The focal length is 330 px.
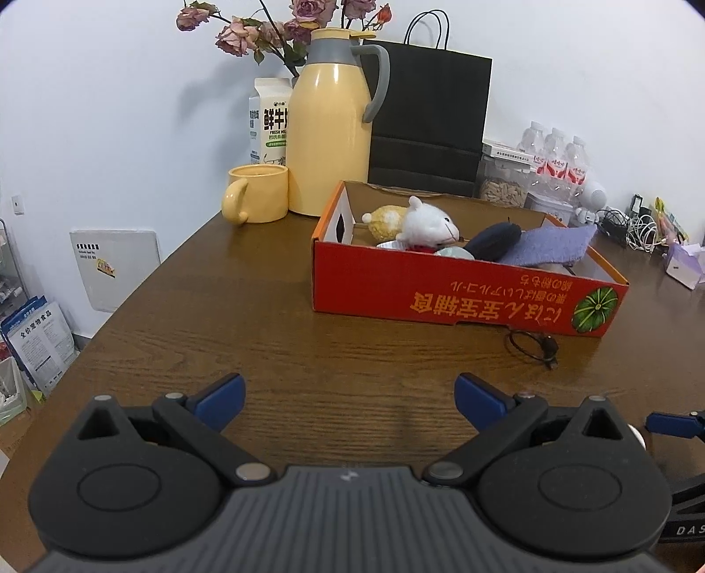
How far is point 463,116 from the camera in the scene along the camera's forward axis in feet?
1.756

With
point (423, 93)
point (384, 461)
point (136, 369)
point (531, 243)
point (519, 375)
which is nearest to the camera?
point (384, 461)

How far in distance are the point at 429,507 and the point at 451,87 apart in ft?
2.149

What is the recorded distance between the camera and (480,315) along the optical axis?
0.930ft

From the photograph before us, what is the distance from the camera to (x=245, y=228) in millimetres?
463

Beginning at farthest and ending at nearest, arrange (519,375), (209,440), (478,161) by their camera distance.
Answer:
(478,161) > (519,375) > (209,440)

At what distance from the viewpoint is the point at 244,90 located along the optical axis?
2.057ft

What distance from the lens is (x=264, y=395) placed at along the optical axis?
0.706 feet

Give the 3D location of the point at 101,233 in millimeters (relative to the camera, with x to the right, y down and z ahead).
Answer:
(-801, -196, 823)

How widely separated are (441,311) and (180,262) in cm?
30.7

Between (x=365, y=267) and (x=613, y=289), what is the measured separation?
253mm

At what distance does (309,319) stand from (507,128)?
66.7cm

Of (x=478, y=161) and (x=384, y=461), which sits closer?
(x=384, y=461)

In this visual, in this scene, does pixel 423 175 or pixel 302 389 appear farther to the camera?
pixel 423 175

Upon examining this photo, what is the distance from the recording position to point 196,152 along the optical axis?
0.708m

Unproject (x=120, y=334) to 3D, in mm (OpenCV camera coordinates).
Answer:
(-211, 37, 247)

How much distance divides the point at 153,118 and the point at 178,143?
0.361 ft

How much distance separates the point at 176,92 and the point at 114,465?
2.874 feet

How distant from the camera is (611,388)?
0.226 meters

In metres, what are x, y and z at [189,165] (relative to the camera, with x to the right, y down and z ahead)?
(-0.414, -0.331, 0.726)

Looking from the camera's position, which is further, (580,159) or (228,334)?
(580,159)

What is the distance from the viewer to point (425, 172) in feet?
1.974

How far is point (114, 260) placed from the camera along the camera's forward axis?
872 millimetres
